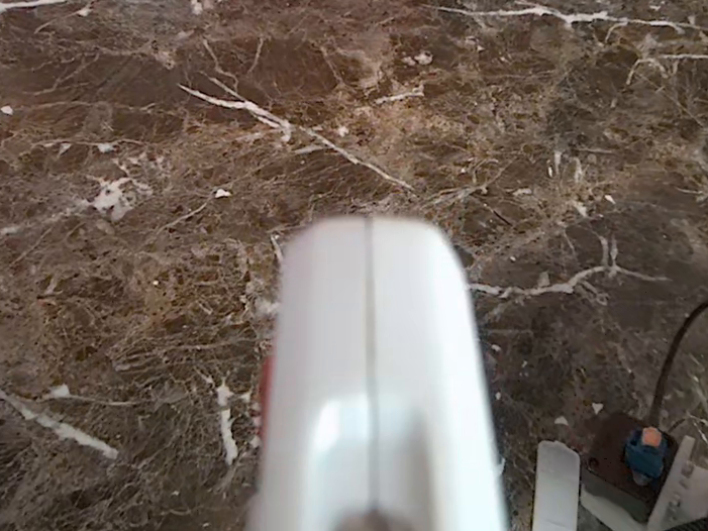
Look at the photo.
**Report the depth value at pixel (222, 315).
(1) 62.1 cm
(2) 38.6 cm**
(2) 38.6 cm

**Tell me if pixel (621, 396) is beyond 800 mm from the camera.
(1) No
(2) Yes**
(1) No

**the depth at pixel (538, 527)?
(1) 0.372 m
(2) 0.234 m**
(1) 0.372 m

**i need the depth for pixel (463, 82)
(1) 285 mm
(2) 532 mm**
(2) 532 mm

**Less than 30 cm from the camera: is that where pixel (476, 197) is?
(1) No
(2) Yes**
(1) No

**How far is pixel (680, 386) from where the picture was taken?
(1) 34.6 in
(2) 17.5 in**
(2) 17.5 in

